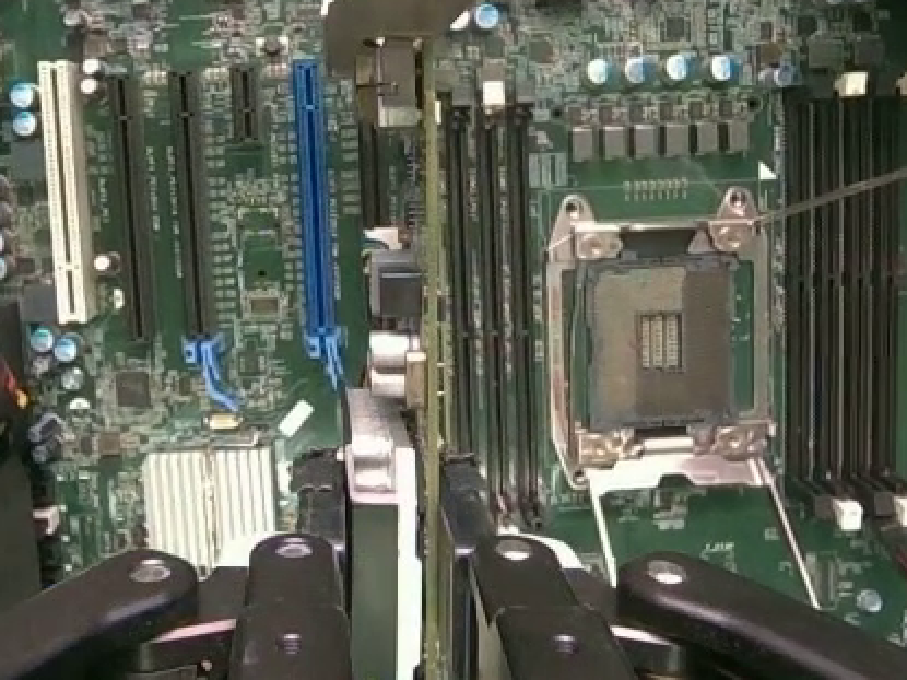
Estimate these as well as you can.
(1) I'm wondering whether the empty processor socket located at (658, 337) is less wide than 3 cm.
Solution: no
